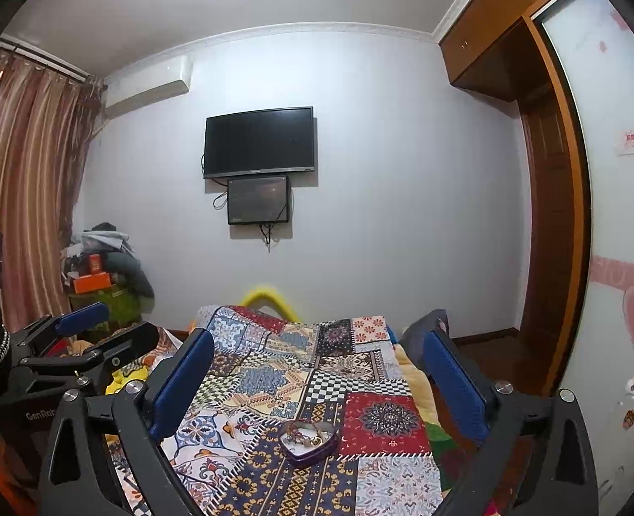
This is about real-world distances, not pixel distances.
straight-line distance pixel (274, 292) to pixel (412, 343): 3.1 feet
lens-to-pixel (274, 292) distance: 5.6 feet
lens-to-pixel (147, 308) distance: 5.7 feet
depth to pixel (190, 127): 5.1 feet
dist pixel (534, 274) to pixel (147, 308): 10.1 feet
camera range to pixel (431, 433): 1.2 feet
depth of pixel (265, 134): 4.9 feet
